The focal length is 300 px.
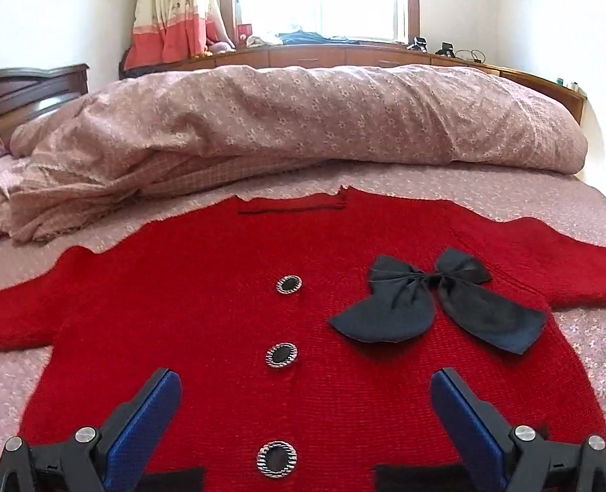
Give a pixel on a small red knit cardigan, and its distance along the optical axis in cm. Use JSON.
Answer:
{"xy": [208, 346], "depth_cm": 19.9}

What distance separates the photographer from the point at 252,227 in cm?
33.0

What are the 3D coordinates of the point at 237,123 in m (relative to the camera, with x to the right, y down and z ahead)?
(-0.090, -0.174, 0.391)

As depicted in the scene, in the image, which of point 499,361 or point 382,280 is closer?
point 499,361

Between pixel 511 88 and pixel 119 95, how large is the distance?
0.90 m

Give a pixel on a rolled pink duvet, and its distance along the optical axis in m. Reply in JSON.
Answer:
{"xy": [296, 122], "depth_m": 0.402}

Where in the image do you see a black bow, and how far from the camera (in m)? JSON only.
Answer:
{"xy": [475, 305], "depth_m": 0.208}

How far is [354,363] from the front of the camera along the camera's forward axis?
0.18 meters

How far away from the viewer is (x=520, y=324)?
179 millimetres

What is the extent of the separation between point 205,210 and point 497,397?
0.36 metres

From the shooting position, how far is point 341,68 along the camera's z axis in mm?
444

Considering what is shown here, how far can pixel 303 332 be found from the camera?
0.21m

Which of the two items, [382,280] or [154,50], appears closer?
[382,280]

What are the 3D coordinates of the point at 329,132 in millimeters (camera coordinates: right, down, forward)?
(38, -165, 415)

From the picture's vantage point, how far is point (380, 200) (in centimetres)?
35.6

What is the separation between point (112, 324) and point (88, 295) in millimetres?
64

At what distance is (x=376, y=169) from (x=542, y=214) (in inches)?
10.99

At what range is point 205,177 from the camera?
16.78 inches

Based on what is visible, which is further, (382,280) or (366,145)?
(366,145)

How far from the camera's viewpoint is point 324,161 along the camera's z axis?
48.8 cm
